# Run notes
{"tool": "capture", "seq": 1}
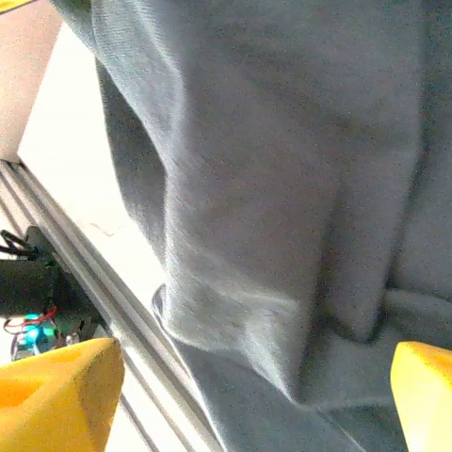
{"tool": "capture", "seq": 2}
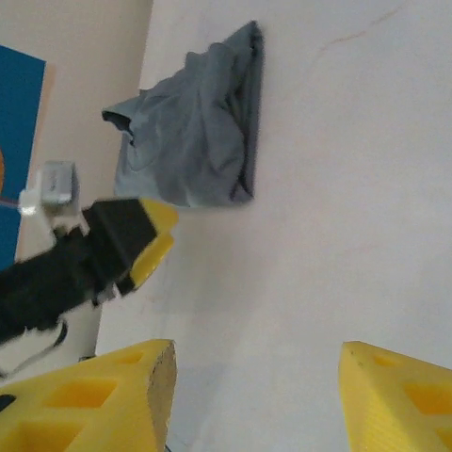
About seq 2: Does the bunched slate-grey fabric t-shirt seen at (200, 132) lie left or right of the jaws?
left
